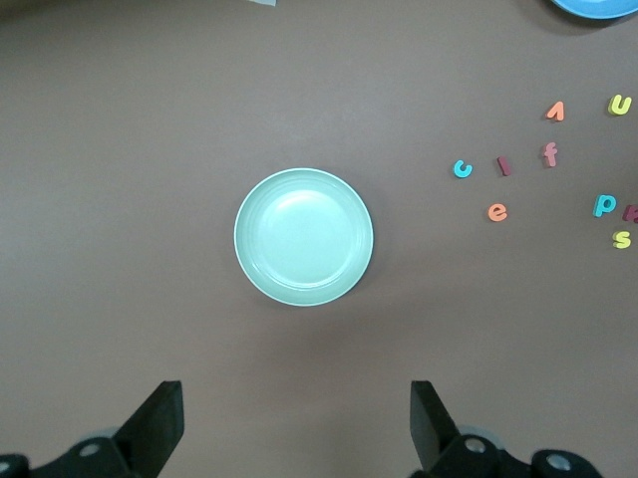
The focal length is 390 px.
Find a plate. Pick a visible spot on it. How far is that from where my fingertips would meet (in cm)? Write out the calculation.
Where the fingertips would meet: at (297, 389), depth ≈ 16.4 cm
Plate: at (304, 239), depth ≈ 56.6 cm
Ahead = object depth - fingertip depth = 56.6 - 16.4 = 40.2 cm
Right of the fingertips ≈ -1.5 cm
Down from the fingertips ≈ -6.8 cm
Distance = √(ahead² + right² + down²) = √(40.2² + (-1.5)² + (-6.8)²) = 40.8 cm
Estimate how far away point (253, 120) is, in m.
0.552
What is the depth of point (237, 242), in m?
0.551
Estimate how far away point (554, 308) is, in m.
0.569
